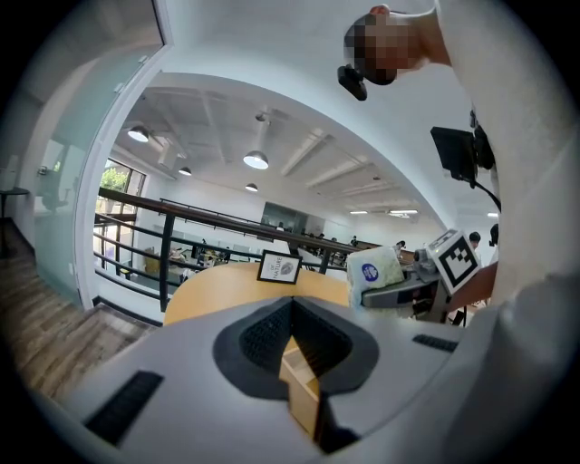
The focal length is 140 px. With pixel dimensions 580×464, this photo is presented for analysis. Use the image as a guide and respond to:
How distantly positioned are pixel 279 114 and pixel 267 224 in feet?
13.348

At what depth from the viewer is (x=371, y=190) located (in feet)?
14.138

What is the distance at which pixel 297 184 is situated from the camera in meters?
5.811

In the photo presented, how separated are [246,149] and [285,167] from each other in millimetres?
1544

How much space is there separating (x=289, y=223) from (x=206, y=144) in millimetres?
4454

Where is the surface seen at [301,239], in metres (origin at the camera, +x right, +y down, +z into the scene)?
(0.087, 0.066, 0.979)

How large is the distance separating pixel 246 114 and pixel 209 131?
1518 millimetres

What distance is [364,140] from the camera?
3.500ft

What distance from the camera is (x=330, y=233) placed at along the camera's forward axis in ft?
18.999

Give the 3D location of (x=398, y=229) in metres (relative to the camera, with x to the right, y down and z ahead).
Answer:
(4.338, -0.034, 4.608)

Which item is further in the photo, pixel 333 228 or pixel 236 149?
pixel 333 228

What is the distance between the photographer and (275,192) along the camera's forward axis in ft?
18.354

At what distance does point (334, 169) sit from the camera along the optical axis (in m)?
4.222

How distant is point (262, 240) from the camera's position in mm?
5817

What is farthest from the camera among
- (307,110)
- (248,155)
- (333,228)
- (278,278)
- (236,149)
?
(333,228)

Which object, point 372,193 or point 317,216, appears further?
point 317,216

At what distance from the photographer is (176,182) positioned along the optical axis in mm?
4361

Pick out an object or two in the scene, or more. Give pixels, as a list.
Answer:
- container (303, 386)
